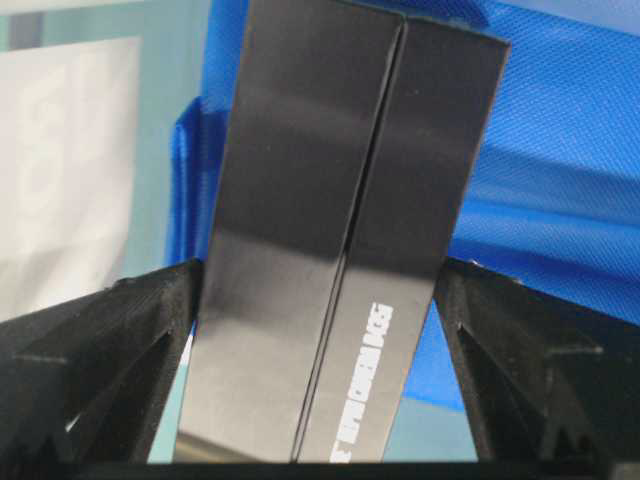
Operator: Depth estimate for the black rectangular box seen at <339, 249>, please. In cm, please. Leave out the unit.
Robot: 14.3
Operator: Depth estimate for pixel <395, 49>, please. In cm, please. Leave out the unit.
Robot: 12.7
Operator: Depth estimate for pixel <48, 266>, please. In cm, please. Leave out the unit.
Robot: 16.3
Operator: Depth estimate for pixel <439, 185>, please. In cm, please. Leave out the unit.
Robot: 13.5
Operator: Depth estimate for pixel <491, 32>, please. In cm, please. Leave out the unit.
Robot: 20.1
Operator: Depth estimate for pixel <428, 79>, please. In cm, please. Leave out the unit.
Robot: 12.8
